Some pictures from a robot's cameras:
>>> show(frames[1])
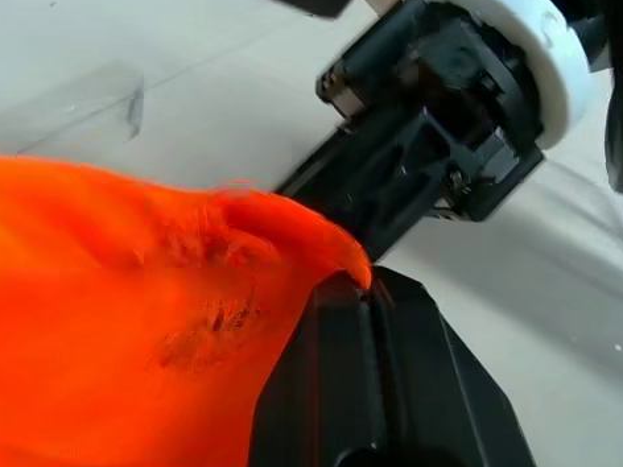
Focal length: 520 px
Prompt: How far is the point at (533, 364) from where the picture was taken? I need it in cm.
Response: roughly 21.0 centimetres

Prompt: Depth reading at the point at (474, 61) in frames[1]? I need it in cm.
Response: roughly 12.6 centimetres

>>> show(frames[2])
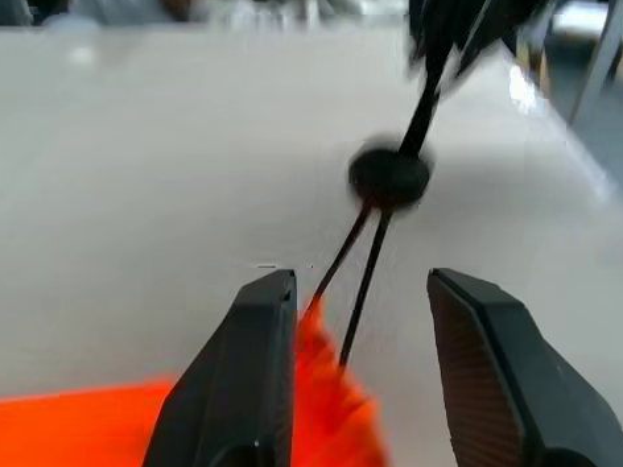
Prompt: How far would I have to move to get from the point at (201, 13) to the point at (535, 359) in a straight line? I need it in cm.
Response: roughly 83.6 centimetres

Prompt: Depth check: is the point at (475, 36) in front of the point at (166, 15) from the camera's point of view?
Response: yes

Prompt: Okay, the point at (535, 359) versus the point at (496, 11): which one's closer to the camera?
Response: the point at (535, 359)

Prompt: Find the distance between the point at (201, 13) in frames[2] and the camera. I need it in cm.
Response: roughly 80.0 centimetres

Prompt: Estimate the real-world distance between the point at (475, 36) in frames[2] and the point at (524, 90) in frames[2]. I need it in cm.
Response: roughly 37.1 centimetres

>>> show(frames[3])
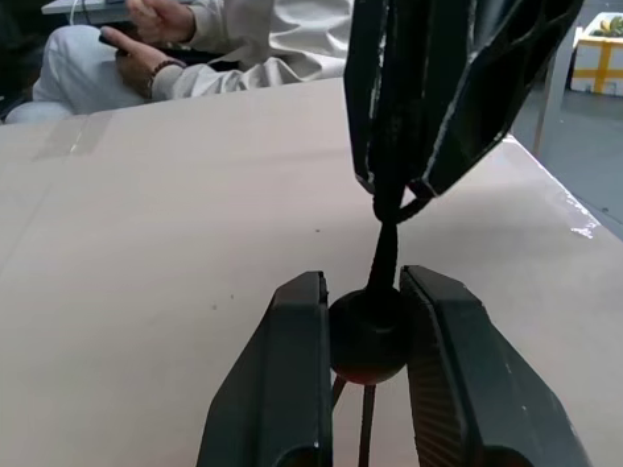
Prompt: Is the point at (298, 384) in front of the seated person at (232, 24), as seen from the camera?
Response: yes

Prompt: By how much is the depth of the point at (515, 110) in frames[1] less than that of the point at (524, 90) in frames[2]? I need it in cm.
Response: 30.1 centimetres

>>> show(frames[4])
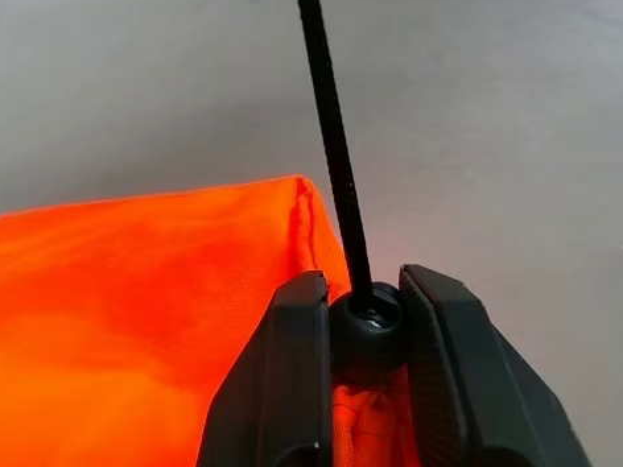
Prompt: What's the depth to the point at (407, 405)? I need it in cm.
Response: roughly 9.2 centimetres

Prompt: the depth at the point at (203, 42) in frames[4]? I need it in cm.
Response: roughly 21.3 centimetres

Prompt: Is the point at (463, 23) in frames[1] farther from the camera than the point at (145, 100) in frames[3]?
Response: no

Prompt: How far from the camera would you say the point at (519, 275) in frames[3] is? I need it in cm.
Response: roughly 28.7 centimetres

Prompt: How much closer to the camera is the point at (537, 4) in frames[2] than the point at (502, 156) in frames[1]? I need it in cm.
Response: 3.7 centimetres

